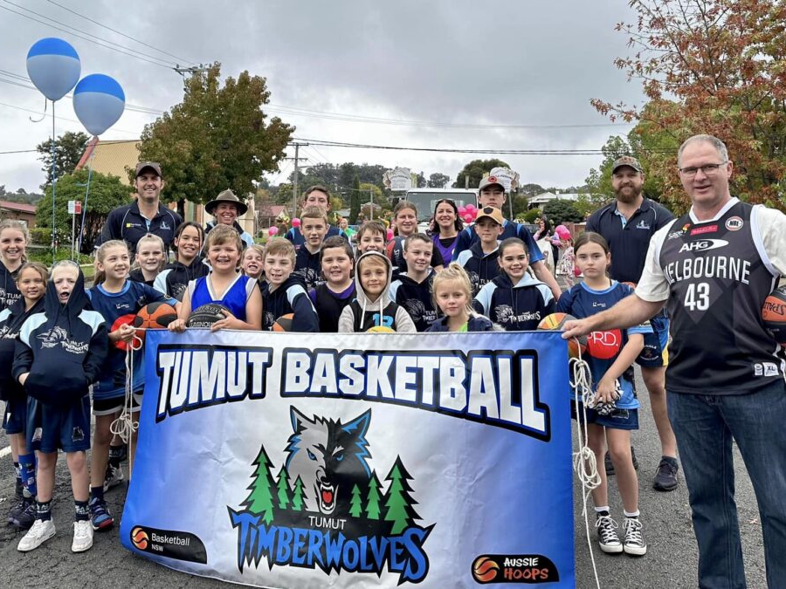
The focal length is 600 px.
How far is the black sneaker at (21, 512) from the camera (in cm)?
392.2
